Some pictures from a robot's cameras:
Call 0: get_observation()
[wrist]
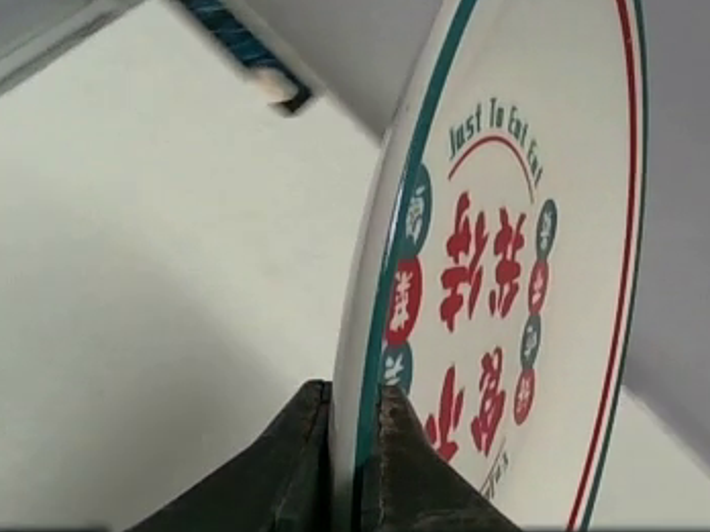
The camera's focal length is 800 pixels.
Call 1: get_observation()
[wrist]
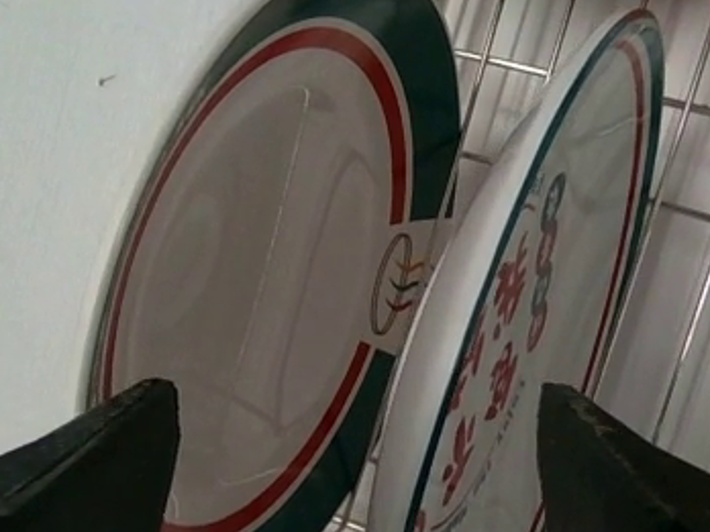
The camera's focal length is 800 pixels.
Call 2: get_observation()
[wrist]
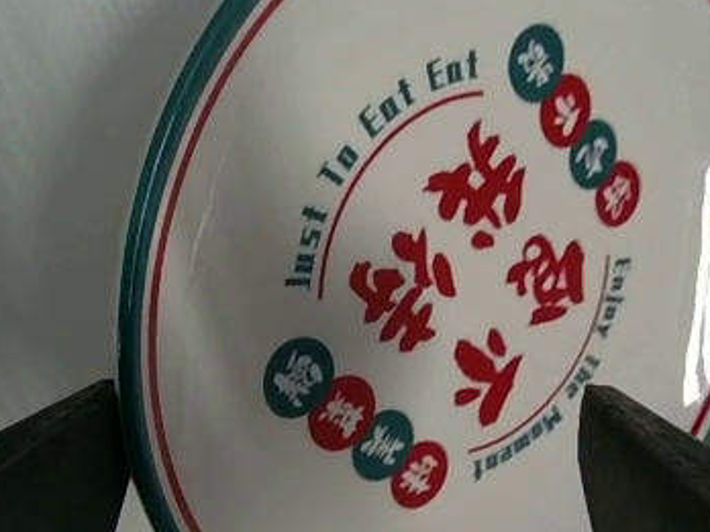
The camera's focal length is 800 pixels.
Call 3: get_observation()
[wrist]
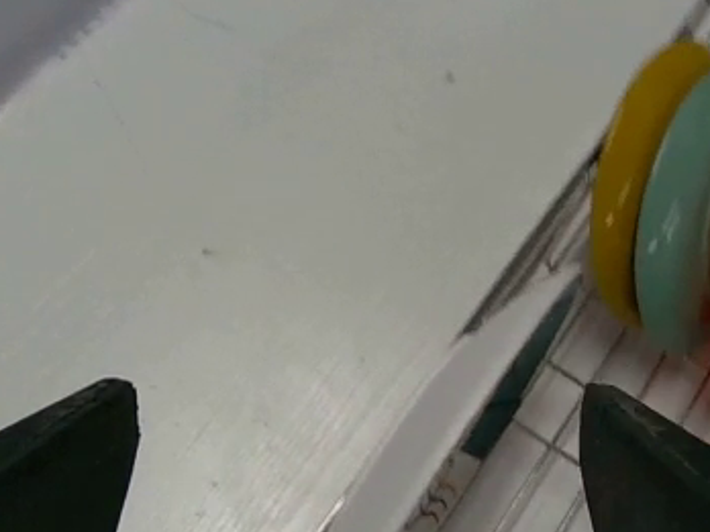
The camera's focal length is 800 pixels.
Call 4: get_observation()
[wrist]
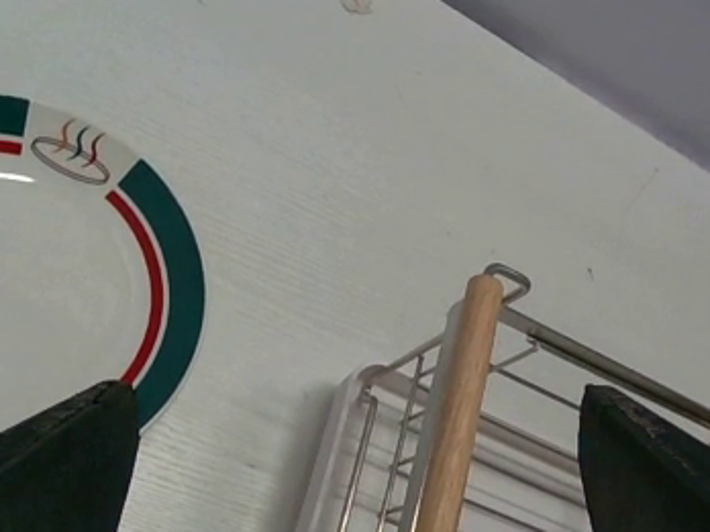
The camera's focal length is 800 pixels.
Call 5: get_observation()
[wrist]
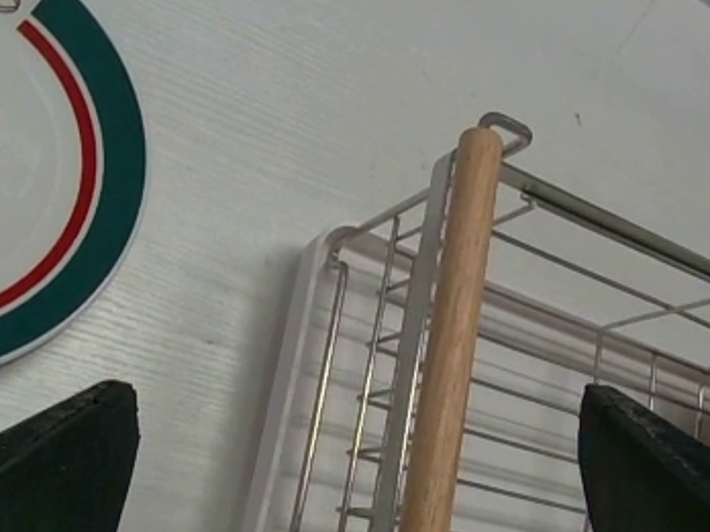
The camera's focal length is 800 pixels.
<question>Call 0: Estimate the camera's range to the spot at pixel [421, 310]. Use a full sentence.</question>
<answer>The camera sees the spot at pixel [421, 310] at a depth of 17.0cm.</answer>
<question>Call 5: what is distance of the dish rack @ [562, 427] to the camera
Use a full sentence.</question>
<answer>The scene depth at the dish rack @ [562, 427] is 47.0cm.</answer>
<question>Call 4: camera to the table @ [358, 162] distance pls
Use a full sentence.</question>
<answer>The range from the camera to the table @ [358, 162] is 54.2cm.</answer>
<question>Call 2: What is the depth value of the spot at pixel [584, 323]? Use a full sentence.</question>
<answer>The distance between the lens and the spot at pixel [584, 323] is 21.8cm.</answer>
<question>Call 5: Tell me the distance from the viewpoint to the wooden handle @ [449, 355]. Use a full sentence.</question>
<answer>The wooden handle @ [449, 355] sits 23.6cm from the camera.</answer>
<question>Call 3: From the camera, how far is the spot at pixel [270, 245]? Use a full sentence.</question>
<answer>The photo places the spot at pixel [270, 245] at a depth of 49.9cm.</answer>
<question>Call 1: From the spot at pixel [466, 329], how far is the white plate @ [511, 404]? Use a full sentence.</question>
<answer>The straight-line distance between the spot at pixel [466, 329] and the white plate @ [511, 404] is 13.5cm.</answer>
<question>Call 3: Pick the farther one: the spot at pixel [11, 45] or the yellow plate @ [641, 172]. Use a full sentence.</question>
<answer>Between the spot at pixel [11, 45] and the yellow plate @ [641, 172], the one lying at greater depth is the spot at pixel [11, 45].</answer>
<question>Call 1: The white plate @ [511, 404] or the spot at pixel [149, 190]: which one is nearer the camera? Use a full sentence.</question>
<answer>Between the white plate @ [511, 404] and the spot at pixel [149, 190], the one that comes first in depth is the spot at pixel [149, 190].</answer>
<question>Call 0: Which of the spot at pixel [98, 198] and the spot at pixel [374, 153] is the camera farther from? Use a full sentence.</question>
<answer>Out of the spot at pixel [98, 198] and the spot at pixel [374, 153], the one further from the camera is the spot at pixel [374, 153].</answer>
